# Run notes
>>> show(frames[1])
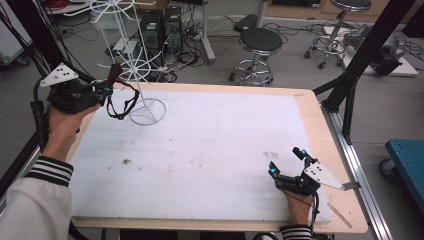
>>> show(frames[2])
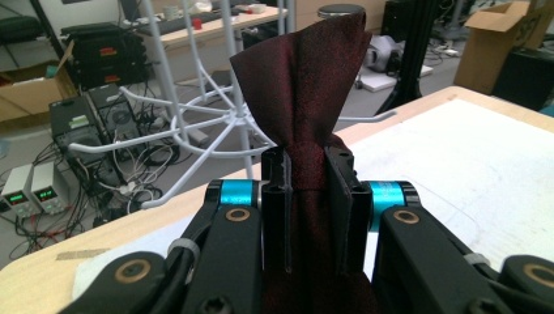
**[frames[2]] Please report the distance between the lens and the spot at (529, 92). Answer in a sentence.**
The camera's distance to the spot at (529, 92) comes out to 185 cm.

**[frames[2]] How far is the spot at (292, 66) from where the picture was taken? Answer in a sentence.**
Looking through the camera, the spot at (292, 66) is about 9 cm away.

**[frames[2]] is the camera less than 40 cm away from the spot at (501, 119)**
no

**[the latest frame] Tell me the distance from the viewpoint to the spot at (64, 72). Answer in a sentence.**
Judging by eye, the spot at (64, 72) is 211 cm from the camera.

